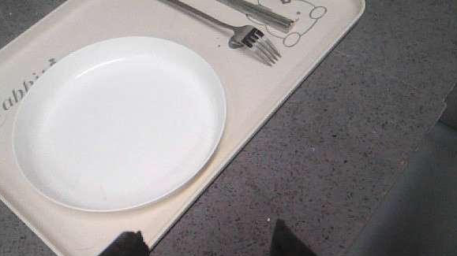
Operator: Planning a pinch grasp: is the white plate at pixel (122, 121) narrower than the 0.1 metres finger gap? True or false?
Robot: false
